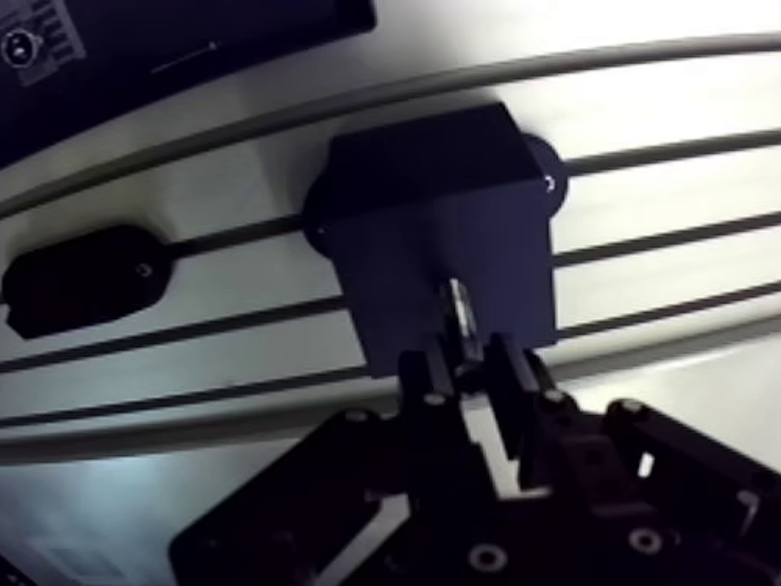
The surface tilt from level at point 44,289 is 35 degrees.
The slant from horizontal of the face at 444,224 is 2 degrees.
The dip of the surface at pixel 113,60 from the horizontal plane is 1 degree.
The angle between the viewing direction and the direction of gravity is 38 degrees.
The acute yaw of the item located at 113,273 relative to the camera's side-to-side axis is 12 degrees.
